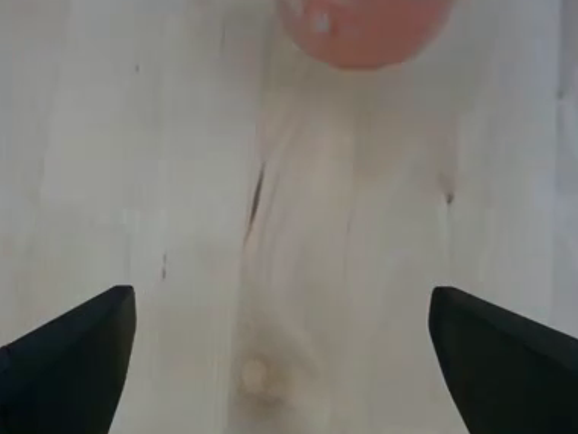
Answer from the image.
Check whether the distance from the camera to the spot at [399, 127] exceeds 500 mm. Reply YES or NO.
NO.
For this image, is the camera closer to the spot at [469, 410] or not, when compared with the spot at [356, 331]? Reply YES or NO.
YES.
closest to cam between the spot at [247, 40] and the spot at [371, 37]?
The spot at [371, 37].
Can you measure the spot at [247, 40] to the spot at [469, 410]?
~189 mm.
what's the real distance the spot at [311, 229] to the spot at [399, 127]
~64 mm.
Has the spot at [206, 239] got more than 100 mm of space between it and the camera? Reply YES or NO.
YES.
